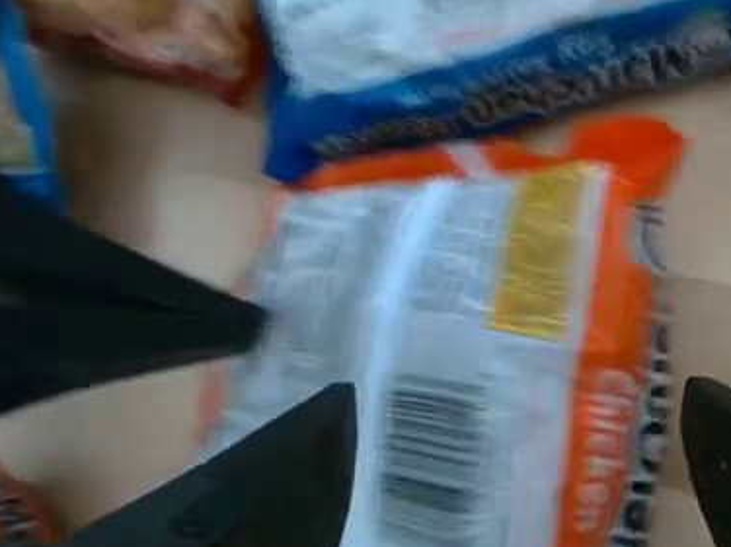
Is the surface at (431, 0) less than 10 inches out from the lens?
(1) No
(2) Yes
2
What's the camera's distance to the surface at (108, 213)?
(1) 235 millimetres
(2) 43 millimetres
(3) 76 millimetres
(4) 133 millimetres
1
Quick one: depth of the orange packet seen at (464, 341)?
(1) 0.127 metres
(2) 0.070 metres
1
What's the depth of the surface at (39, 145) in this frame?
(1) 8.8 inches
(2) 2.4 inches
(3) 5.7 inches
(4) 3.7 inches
1
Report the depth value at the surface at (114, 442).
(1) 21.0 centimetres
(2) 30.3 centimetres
1
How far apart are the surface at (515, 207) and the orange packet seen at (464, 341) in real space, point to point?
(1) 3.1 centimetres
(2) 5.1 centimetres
1
